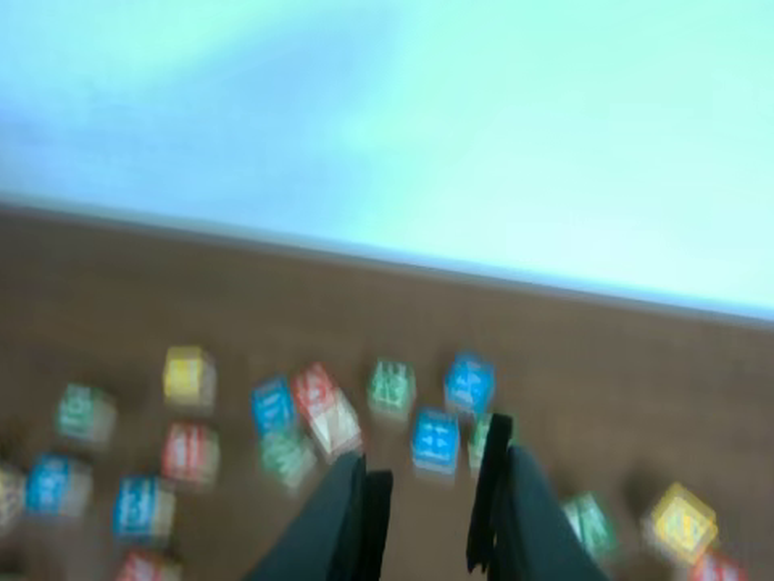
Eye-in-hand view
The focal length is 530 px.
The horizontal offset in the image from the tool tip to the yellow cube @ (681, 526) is 7.3 inches right.
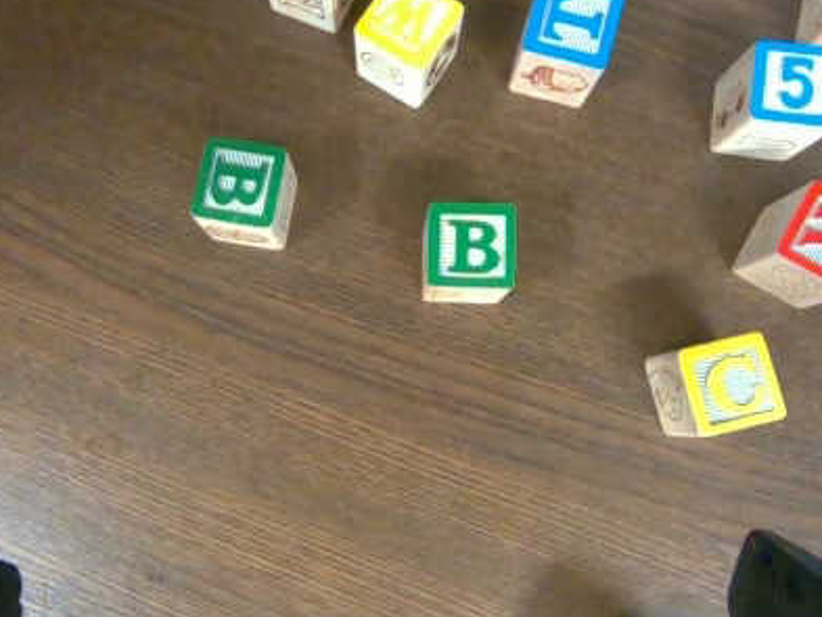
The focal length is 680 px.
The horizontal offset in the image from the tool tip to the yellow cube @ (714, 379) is 4.7 inches right.
